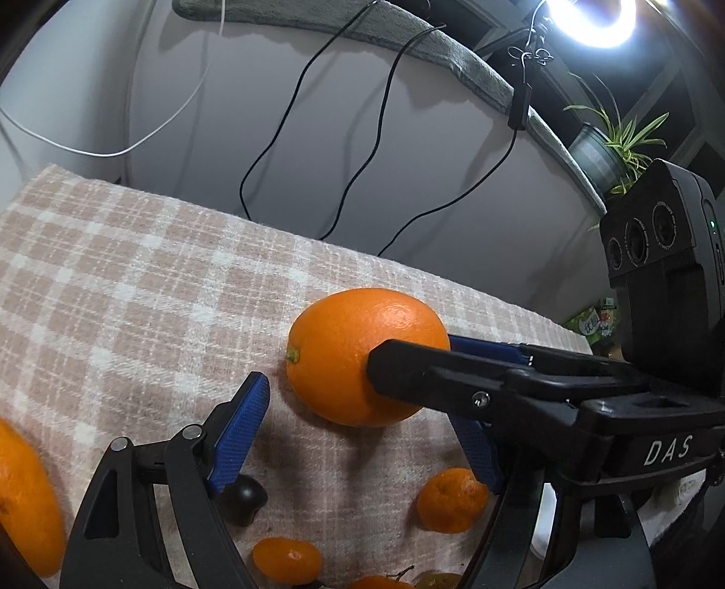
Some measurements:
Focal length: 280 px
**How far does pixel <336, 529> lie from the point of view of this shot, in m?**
Approx. 0.101m

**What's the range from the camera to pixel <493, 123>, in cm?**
Approx. 27.0cm

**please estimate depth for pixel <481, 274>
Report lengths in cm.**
Approx. 52.8cm

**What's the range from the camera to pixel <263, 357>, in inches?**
Approx. 5.2in

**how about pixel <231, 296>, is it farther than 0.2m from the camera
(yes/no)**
No

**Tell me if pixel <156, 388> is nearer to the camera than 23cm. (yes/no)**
Yes

